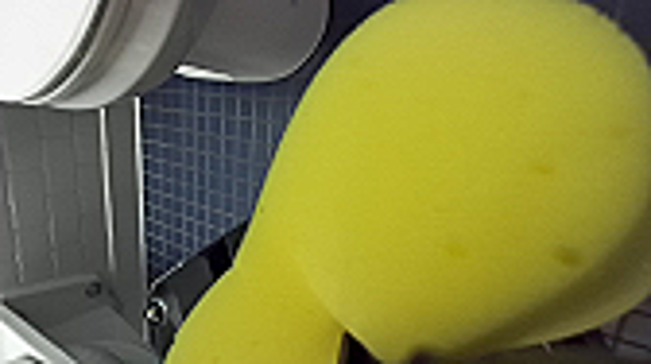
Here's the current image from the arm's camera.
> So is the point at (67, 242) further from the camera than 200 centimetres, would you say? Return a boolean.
false
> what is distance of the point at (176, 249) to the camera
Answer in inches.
41.5 inches
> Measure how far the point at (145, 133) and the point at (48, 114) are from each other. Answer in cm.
23.8 centimetres
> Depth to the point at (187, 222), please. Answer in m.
1.003 metres
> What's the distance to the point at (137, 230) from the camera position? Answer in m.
1.114 metres
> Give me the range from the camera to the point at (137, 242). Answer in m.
1.122 metres
